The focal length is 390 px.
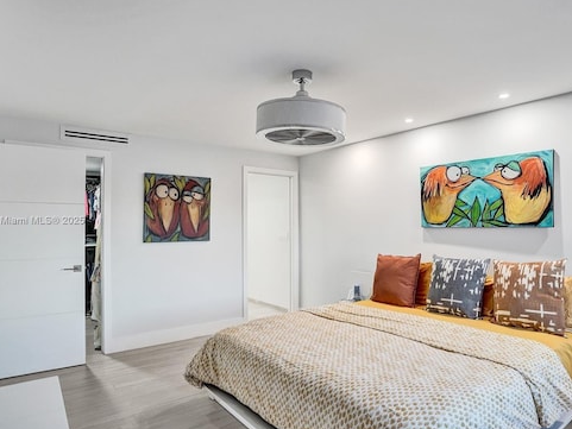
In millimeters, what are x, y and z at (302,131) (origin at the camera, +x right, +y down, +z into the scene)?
(117, -556, 2647)

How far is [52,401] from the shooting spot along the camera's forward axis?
1.62 metres

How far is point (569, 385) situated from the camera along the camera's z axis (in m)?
2.17

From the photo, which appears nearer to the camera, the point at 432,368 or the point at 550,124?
the point at 432,368

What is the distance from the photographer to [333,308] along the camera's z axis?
353cm

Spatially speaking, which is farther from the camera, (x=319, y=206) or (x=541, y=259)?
(x=319, y=206)

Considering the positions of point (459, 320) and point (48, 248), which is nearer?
point (459, 320)

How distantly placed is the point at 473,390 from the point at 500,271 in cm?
155

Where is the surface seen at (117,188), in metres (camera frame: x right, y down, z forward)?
(-1.82, -0.28, 4.42)

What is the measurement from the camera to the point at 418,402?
1.67 meters

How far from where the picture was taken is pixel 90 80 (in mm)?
2922

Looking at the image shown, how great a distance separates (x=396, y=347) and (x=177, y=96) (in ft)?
8.18

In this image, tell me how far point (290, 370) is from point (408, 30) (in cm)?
196

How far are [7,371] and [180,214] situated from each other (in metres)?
2.17

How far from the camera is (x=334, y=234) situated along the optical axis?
200 inches

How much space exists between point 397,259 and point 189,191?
101 inches

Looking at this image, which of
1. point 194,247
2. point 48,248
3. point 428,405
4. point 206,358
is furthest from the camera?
point 194,247

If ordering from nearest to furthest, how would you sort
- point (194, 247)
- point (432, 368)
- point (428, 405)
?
point (428, 405), point (432, 368), point (194, 247)

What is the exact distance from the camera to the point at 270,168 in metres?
5.51

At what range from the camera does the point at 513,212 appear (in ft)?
10.5

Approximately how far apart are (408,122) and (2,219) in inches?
153

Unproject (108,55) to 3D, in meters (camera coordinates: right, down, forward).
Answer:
(-1.07, -0.97, 2.49)

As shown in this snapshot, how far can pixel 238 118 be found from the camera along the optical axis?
3826 mm
